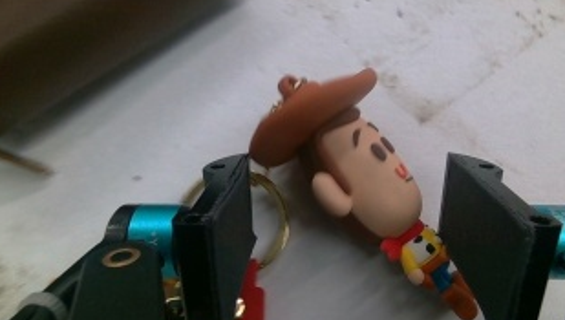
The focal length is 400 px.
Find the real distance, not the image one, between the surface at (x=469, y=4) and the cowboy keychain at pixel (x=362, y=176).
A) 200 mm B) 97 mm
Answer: B)
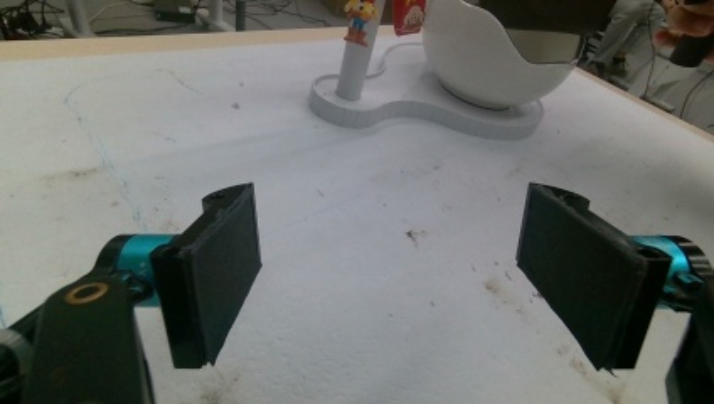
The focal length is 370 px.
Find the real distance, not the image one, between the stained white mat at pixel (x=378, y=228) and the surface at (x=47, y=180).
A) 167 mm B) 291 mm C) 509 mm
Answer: A)
